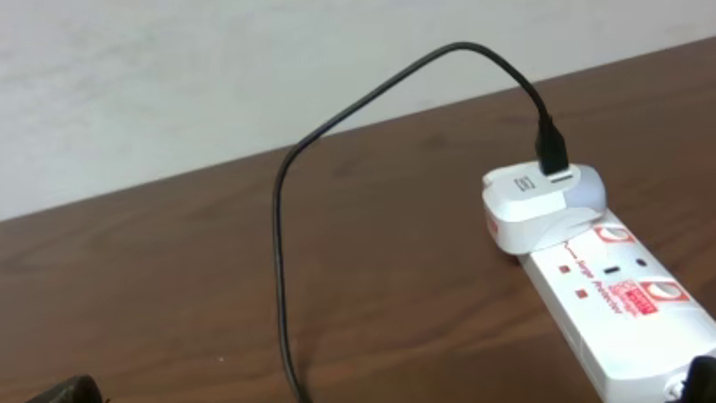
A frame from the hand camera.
How far away from the viewer does point (x=233, y=111) sit (inches)? Roughly is fine.
=> 24
How far away does point (x=502, y=402) sit from the point where this was shot (inches)? Roughly is fine.
=> 11
Point (x=354, y=127) is how far from the camera (inches)? Roughly is fine.
=> 24
